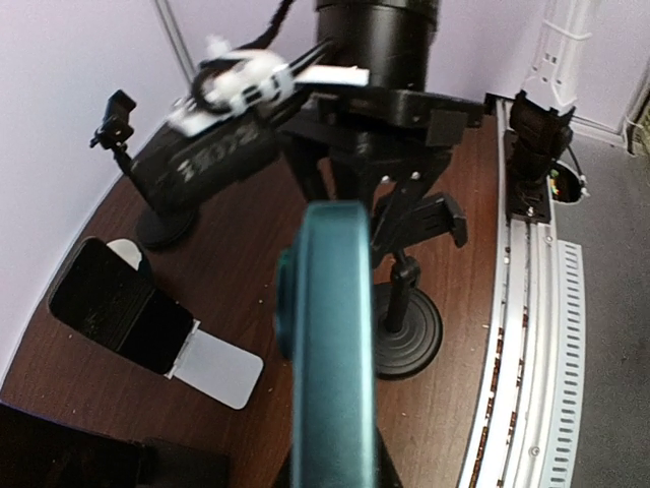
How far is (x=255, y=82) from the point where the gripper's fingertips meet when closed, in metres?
0.11

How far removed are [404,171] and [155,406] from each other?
39.4 centimetres

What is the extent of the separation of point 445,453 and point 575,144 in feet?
1.84

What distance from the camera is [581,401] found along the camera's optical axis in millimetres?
291

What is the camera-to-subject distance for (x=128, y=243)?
1.363 ft

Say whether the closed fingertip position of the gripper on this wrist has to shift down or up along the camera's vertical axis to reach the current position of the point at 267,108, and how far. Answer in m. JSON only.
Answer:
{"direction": "up", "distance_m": 0.102}

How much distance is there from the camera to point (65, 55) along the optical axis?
1.387 feet

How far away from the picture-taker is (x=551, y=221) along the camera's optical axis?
422 millimetres

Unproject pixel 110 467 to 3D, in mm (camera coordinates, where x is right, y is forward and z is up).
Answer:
(-189, 208, -180)

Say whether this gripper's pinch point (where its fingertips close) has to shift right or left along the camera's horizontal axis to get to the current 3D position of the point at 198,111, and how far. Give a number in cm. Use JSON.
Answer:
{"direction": "left", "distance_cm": 4.4}

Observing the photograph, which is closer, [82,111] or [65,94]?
[65,94]

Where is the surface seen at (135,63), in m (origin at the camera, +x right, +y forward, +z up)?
(-0.435, 0.584, 0.418)

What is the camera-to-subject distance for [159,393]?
0.36 m

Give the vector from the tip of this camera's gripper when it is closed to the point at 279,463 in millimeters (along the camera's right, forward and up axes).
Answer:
(-58, 217, -166)

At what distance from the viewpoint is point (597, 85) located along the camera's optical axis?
46.4cm

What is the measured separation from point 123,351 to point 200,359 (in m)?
0.13

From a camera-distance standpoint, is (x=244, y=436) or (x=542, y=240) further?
(x=542, y=240)

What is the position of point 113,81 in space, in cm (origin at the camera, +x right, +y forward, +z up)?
(-45.9, 54.8, 35.9)

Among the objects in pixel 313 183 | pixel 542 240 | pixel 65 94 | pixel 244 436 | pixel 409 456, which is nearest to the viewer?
pixel 313 183

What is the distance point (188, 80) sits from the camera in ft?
2.46

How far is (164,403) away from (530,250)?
507 mm

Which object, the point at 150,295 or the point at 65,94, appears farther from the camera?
the point at 65,94

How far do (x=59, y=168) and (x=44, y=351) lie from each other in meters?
0.33

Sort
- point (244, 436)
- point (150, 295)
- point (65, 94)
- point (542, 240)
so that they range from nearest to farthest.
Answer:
point (150, 295) < point (244, 436) < point (542, 240) < point (65, 94)

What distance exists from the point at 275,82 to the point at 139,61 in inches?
29.19

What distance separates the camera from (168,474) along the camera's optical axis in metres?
0.30

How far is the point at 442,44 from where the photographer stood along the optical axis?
537 mm
